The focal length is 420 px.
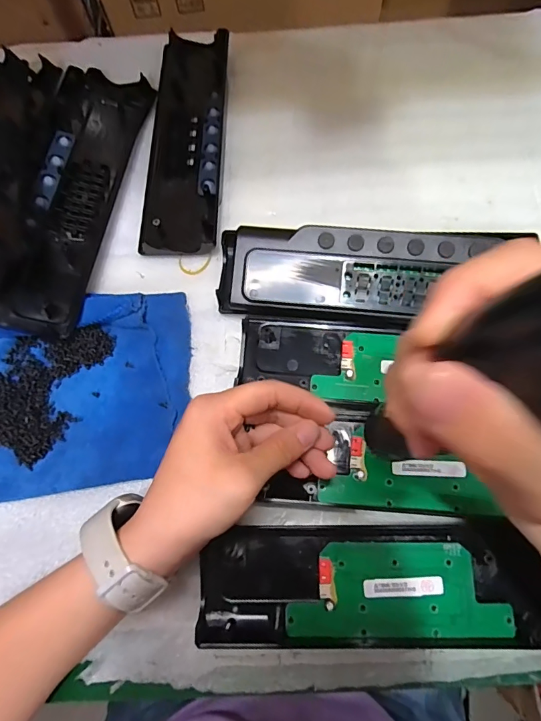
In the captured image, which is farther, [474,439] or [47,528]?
[47,528]

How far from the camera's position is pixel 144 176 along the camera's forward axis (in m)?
0.39

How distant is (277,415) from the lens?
26.7 cm

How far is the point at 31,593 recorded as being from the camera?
0.757ft

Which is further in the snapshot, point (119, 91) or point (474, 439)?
point (119, 91)

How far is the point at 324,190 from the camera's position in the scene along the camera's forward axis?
1.257ft

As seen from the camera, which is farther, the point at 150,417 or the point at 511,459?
the point at 150,417

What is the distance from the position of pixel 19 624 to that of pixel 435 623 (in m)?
0.24

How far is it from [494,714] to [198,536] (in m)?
1.06

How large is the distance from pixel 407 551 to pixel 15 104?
47.4 cm

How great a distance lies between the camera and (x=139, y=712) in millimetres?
389

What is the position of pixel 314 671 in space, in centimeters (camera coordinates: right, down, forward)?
(2.8, 19.5, 25.8)

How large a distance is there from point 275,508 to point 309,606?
64 millimetres

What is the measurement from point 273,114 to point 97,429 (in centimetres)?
32.8

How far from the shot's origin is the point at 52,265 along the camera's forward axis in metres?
0.34

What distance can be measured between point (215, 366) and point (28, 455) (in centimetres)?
14.8

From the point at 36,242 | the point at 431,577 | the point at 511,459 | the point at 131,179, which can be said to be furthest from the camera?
the point at 131,179

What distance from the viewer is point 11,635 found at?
219mm

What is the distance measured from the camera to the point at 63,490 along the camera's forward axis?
0.989 feet

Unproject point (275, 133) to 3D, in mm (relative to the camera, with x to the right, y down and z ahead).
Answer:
(5, -212, 405)

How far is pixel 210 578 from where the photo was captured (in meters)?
0.27

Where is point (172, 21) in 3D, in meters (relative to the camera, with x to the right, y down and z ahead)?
(-0.190, -0.660, 0.858)

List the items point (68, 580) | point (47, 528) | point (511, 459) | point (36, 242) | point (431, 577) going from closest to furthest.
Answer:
point (511, 459), point (68, 580), point (431, 577), point (47, 528), point (36, 242)
